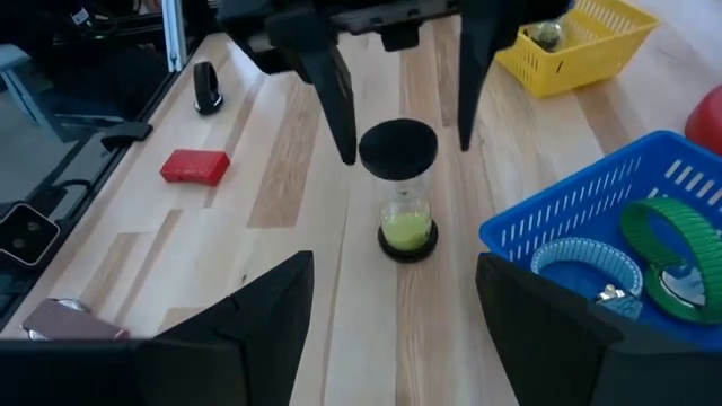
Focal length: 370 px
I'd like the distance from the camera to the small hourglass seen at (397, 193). Around 0.234 m.
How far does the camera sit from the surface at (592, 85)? Around 0.369 m.
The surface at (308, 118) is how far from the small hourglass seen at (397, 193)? Around 0.216 m.
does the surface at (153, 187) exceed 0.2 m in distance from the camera Yes.
